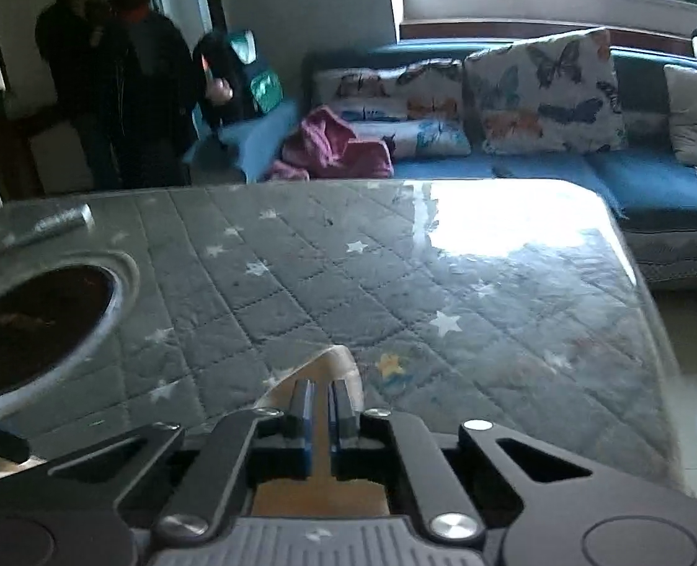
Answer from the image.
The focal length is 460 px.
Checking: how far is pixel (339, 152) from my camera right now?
It's 146.8cm away.
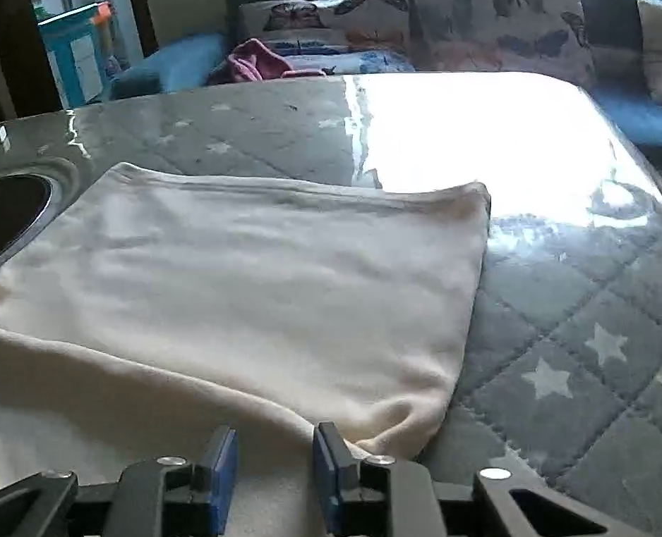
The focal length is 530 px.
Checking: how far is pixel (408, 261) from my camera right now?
It's 27.7cm away.
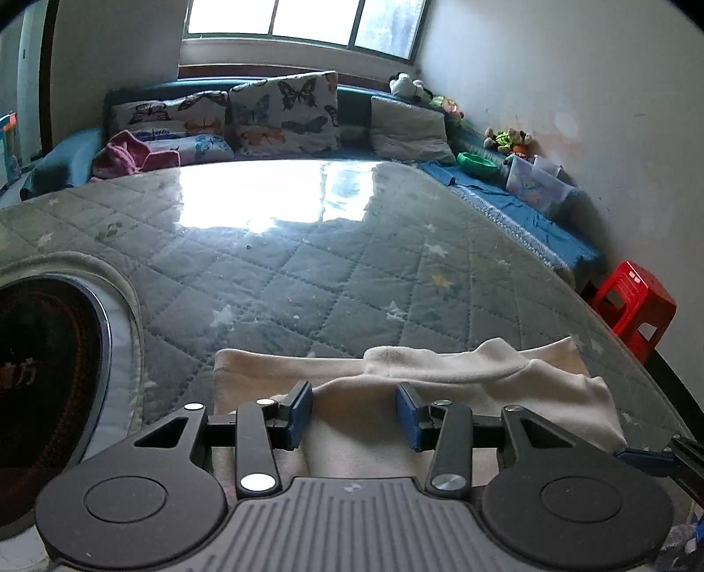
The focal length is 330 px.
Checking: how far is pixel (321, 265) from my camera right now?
It's 28.6cm away.
